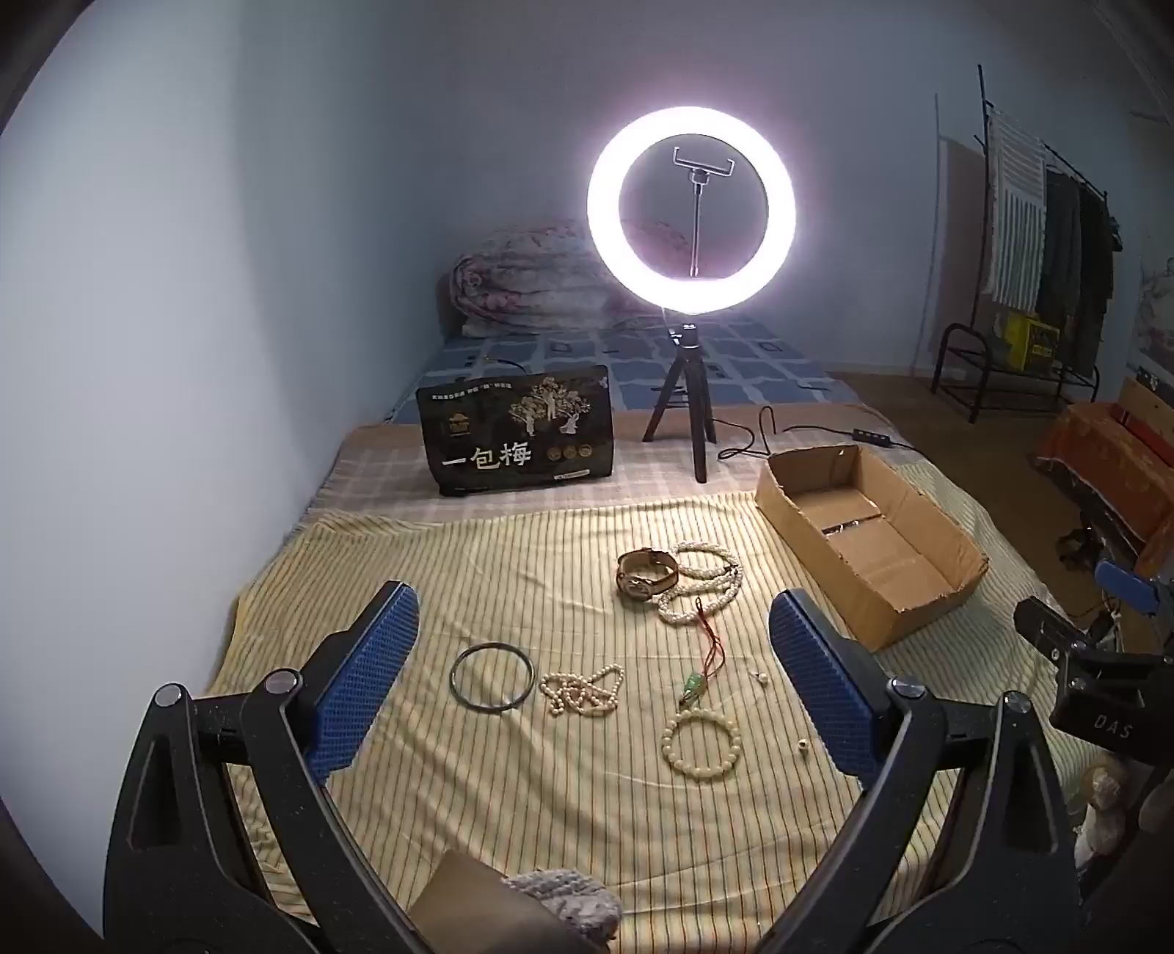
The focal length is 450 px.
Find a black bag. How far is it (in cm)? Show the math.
Pixel: (507, 432)
Endpoints: (424, 441), (611, 420)
Apparent span = sqrt((611 - 424)^2 + (441 - 420)^2) = 188 px
Actual span ≈ 23.6 cm
Distance from the camera = focal length * actual span / apparent span = 450 * 23.6 / 188 = 56.5 cm
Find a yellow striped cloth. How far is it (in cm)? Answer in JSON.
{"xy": [523, 789], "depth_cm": 25.7}
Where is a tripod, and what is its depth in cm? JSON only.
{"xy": [687, 362], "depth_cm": 56.9}
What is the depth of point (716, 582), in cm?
41.9
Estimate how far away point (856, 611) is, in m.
0.34
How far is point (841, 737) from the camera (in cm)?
6.5
